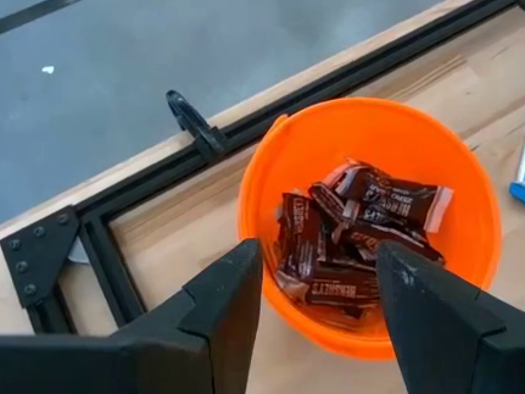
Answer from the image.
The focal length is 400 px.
**Question:** Hey, can you tell whether the gripper is left or right of the orange cup located at (468, 214) in this picture?
**Answer:** left

**Question:** To reach the dark brown candies located at (352, 237), which way would the orange cup located at (468, 214) need to slide across the image, right or left?
**Answer:** left

